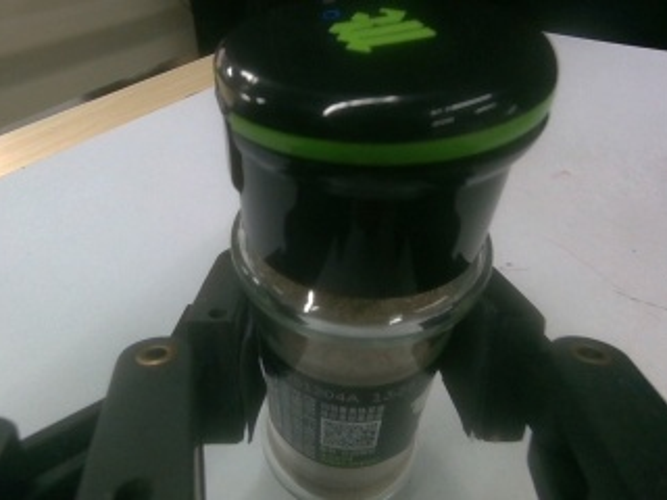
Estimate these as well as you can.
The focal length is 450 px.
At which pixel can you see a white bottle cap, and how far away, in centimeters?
The camera can't see the white bottle cap from here.
Locate a black cap with one point.
x=388, y=67
What's the z-distance of pixel x=96, y=351 from the camera?
15.6 centimetres.
